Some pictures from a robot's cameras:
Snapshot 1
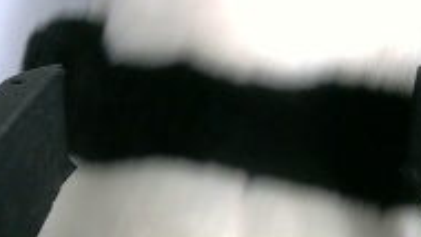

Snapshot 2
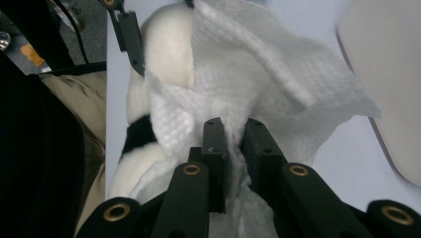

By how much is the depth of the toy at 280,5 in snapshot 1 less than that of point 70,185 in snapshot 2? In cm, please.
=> 20.6 centimetres
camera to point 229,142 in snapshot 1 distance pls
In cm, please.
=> 11.8 centimetres
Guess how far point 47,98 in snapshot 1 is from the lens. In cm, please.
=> 8.8 centimetres
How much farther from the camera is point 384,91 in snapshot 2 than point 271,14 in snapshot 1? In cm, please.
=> 11.8 centimetres
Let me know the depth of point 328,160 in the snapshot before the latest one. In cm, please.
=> 11.8 centimetres
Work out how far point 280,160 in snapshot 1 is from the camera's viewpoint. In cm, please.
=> 11.7 centimetres
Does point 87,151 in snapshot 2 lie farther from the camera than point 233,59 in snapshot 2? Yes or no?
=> yes
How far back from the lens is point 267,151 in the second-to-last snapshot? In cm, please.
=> 11.7 centimetres
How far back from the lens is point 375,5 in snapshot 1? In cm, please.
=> 12.2 centimetres
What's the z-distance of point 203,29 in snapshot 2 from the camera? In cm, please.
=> 10.6 centimetres
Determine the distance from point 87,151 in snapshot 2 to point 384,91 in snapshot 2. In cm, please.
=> 43.2 centimetres
